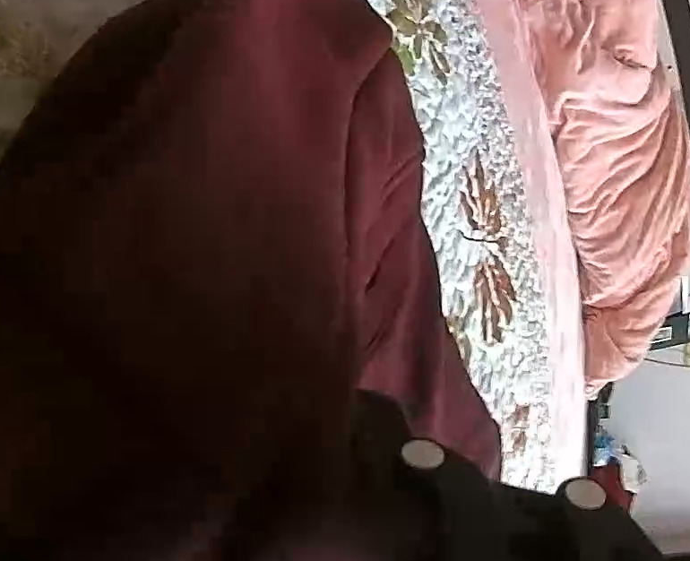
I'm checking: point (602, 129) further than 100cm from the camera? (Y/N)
Y.
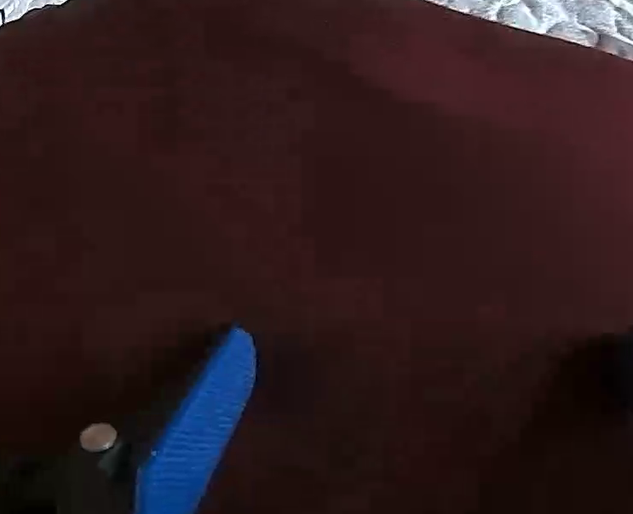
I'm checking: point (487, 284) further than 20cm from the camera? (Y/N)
N.
